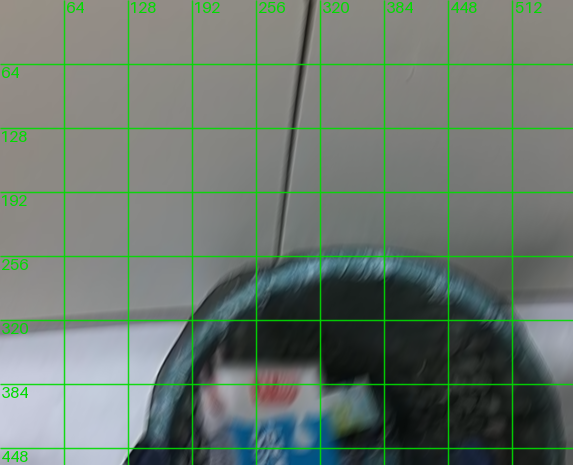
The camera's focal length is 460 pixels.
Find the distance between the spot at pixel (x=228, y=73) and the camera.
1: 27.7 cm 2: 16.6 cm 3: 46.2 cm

2

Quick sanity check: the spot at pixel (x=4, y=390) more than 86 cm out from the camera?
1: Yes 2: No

2

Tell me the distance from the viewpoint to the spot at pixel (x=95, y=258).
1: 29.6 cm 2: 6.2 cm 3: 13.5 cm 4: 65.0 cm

1

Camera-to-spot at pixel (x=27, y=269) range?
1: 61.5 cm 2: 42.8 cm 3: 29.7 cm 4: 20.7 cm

3

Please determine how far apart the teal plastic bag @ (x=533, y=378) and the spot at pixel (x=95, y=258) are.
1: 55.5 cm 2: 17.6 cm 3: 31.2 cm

3

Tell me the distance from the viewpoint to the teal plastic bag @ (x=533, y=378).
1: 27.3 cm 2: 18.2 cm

1

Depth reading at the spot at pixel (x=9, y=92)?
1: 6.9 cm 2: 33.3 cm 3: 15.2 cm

3

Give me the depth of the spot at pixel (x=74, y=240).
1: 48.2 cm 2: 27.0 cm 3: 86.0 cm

2

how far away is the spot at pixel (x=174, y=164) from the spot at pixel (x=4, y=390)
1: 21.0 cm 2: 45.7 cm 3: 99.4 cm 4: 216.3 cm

2

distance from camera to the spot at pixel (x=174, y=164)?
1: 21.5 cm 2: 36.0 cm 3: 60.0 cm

1

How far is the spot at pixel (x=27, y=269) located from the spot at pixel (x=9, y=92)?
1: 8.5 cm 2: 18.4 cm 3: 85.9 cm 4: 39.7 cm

2

